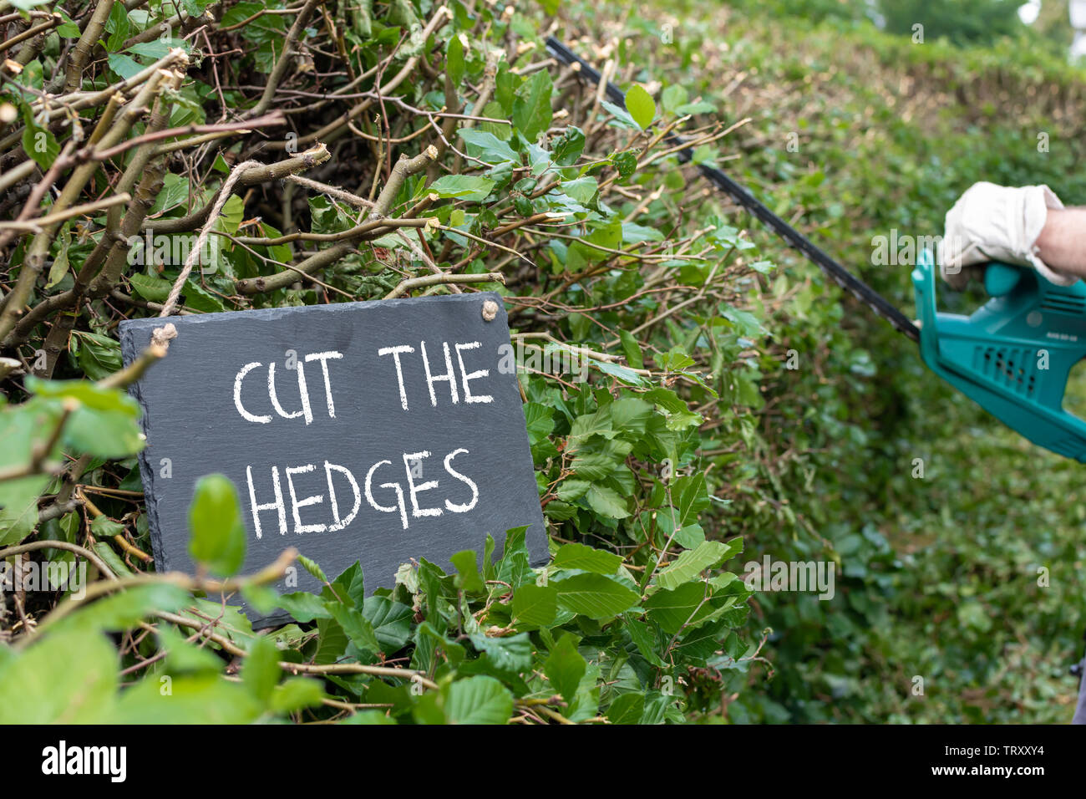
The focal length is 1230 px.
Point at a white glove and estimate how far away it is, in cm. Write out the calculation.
Position in the image: (997, 231)
Opposite edges: (938, 251), (1063, 206)
Span in pixels = √((1063 − 938)² + (251 − 206)²) = 133 px
Physical span ≈ 13.3 cm
Depth = focal length × physical span / span in pixels = 1230 × 13.3 / 133 = 123.0 cm
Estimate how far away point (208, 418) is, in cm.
76.8
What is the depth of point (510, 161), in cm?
87.4
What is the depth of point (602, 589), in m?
0.741
